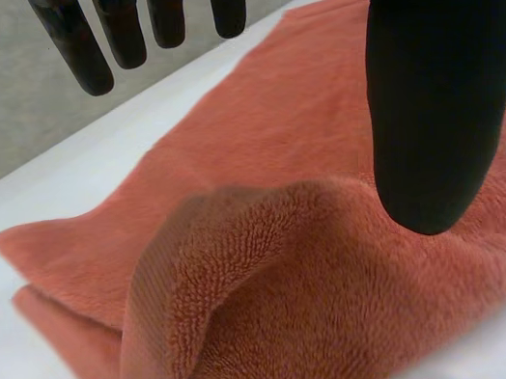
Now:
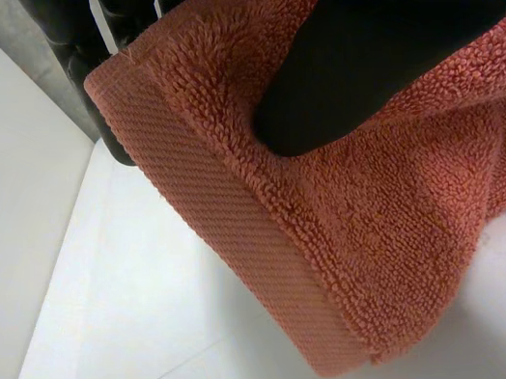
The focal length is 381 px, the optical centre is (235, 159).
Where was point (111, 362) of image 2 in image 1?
out of view
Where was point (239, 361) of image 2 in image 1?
out of view
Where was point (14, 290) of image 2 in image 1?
out of view
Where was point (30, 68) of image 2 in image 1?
out of view
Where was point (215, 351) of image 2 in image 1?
out of view
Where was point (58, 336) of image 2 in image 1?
out of view
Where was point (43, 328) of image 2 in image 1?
out of view
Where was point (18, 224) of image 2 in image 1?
out of view
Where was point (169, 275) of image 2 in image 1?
out of view
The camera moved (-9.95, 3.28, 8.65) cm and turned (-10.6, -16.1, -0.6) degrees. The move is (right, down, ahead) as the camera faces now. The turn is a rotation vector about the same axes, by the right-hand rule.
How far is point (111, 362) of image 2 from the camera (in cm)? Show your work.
In image 1: out of view, so can't triangulate
Depth ~ 23.2 cm
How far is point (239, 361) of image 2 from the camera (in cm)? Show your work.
In image 1: out of view, so can't triangulate
Depth ~ 17.9 cm
